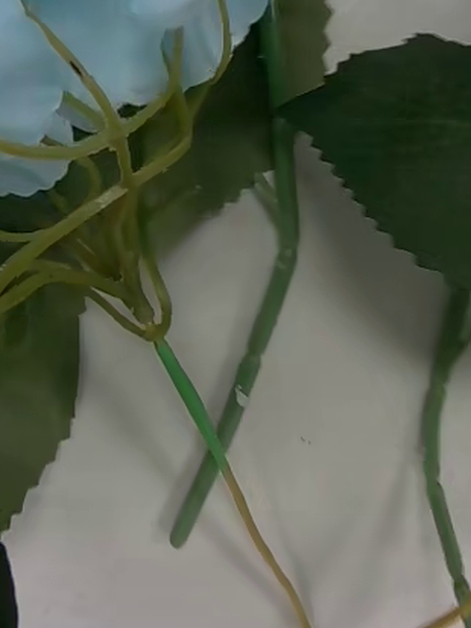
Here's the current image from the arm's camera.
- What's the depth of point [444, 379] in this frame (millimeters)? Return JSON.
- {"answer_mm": 195}
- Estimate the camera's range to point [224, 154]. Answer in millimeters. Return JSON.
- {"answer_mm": 154}
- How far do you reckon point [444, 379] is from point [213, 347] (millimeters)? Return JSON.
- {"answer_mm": 80}
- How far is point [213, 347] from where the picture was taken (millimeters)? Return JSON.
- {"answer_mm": 171}
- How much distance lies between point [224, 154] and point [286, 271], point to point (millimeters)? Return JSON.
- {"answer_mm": 37}
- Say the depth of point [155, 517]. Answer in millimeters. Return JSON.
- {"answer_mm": 186}
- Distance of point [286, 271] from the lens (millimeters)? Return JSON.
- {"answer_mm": 169}
